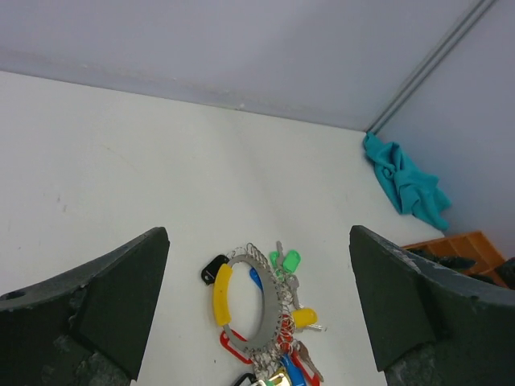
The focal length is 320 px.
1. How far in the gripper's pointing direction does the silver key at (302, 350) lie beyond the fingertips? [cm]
1.5
